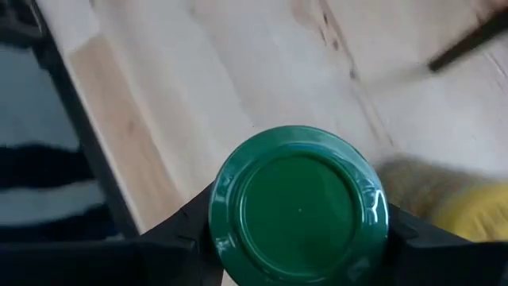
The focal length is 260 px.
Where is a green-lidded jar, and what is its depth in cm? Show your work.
Pixel: (298, 214)
Opposite edges: (209, 206), (386, 206)
Size in pixels = 386 - 209 = 177 px
Physical size ≈ 4.5 cm
Depth = focal length * physical size / size in pixels = 260 * 4.5 / 177 = 6.6 cm
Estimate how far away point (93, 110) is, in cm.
24.6
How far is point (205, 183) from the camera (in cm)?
22.3
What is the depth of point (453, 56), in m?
0.180
